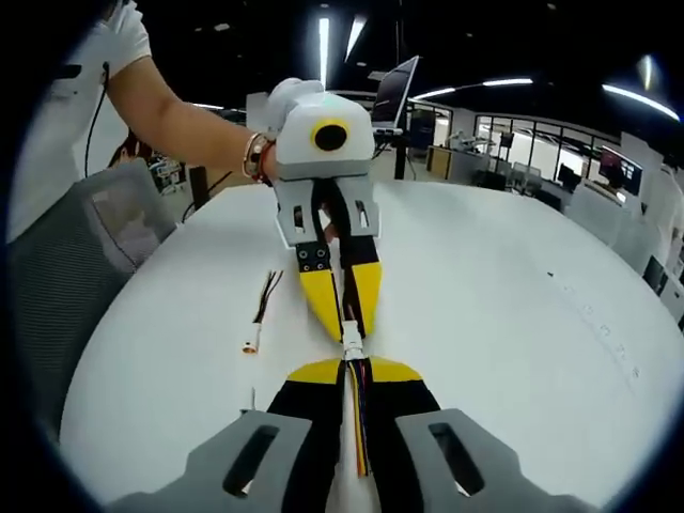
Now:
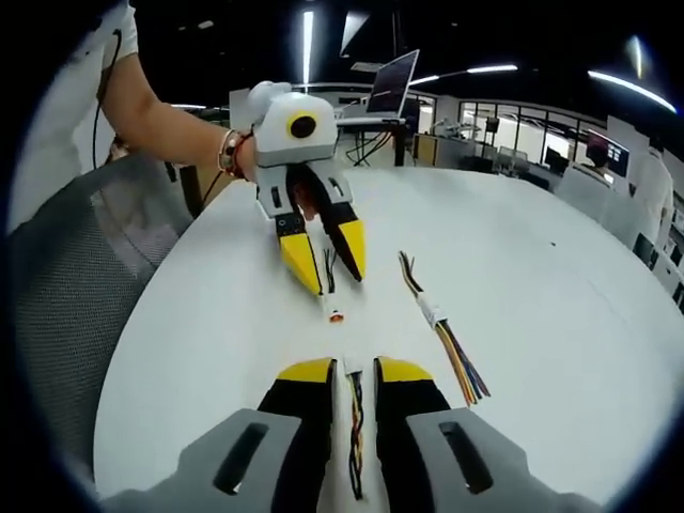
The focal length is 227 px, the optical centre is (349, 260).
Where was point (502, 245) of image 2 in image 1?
[484, 275]
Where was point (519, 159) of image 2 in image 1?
[533, 176]
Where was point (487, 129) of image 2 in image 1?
[502, 144]
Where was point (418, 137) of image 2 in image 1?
[432, 149]
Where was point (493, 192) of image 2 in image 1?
[492, 211]
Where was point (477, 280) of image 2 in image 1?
[433, 322]
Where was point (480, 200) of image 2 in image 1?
[474, 219]
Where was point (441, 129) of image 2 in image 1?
[456, 143]
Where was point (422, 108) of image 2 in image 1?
[438, 120]
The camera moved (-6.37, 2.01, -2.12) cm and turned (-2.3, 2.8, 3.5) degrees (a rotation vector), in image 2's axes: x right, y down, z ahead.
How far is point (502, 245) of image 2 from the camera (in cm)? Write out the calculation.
Same point in image 1: (484, 275)
Lens distortion: too large to triangulate
Depth ≈ 26.0 cm
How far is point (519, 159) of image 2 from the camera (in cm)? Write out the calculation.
Same point in image 1: (533, 176)
Lens distortion: too large to triangulate
Depth ≈ 352.7 cm
